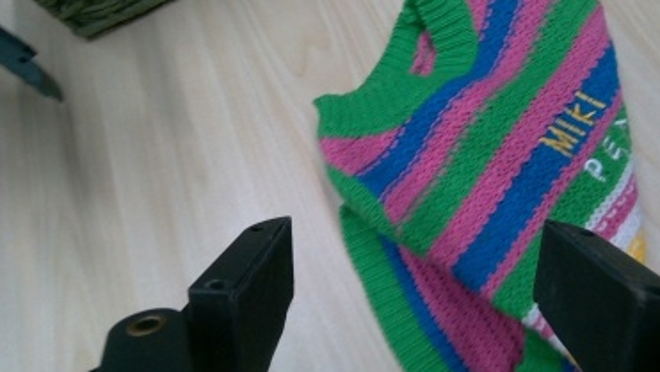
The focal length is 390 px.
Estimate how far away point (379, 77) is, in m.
0.216
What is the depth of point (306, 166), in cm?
21.4
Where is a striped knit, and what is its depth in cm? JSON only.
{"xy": [475, 139], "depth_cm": 17.2}
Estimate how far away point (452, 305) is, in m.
0.175
